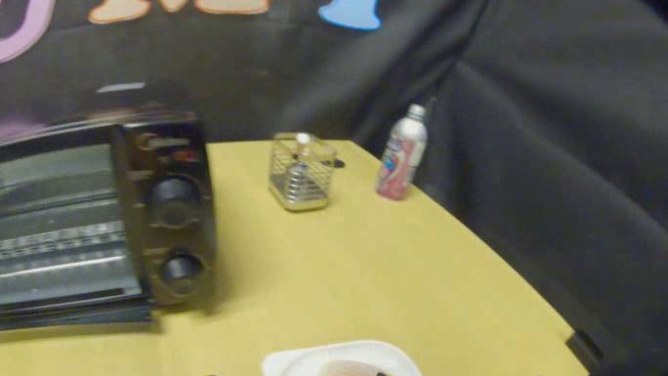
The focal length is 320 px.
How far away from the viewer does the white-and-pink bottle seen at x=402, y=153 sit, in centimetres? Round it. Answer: 54 centimetres
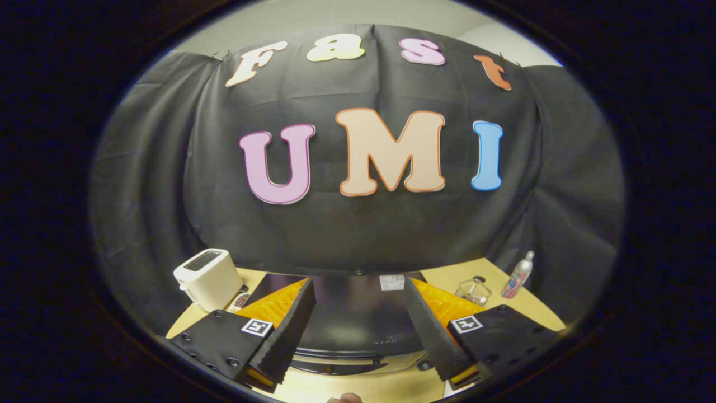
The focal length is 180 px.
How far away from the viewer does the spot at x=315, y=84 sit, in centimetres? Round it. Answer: 47 centimetres
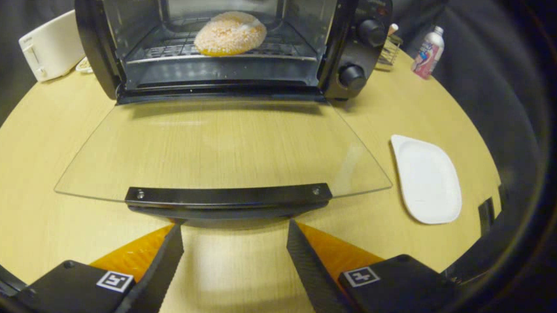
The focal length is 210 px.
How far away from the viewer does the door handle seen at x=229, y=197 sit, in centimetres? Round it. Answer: 14 centimetres
